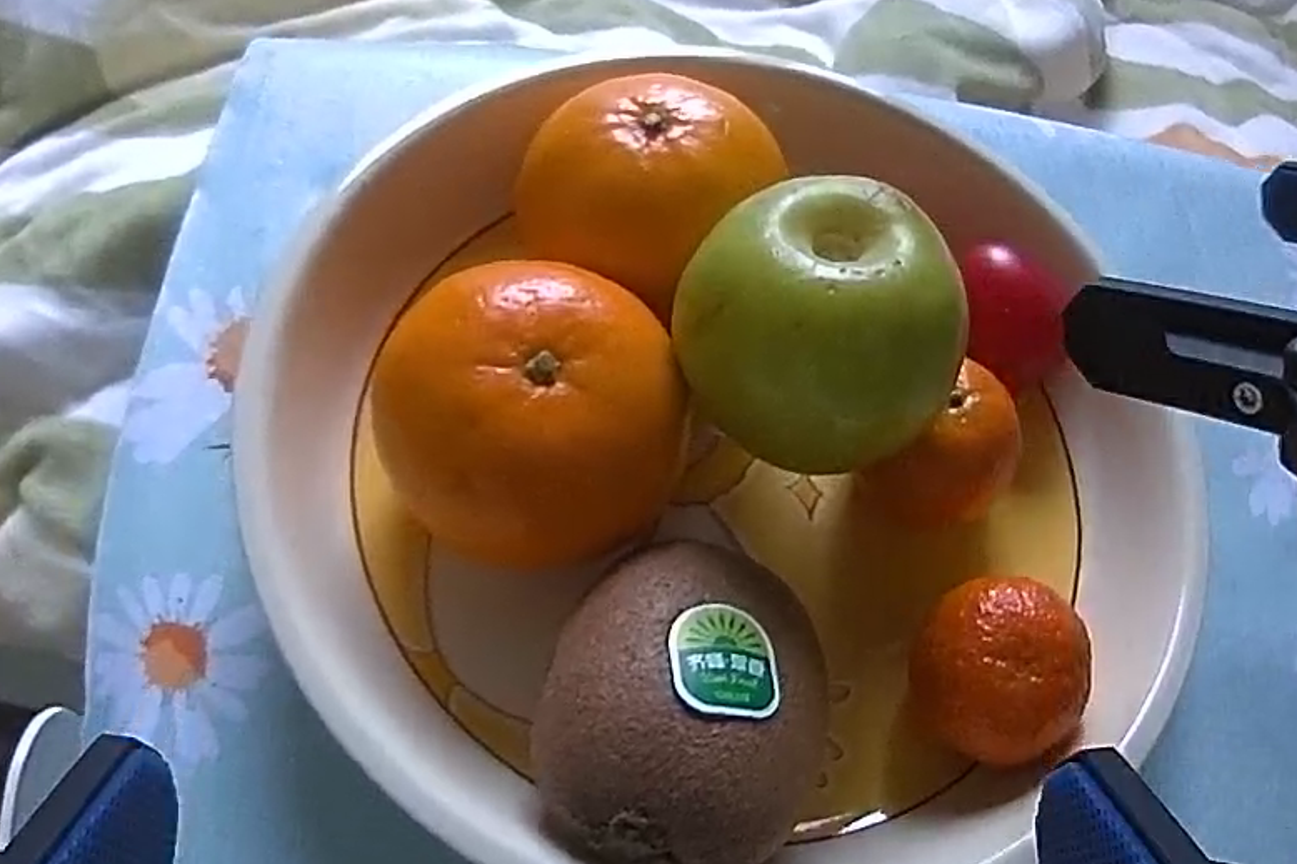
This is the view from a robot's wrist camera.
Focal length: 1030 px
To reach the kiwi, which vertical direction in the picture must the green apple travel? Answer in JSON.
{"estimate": "down"}
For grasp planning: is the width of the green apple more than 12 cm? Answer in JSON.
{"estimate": false}
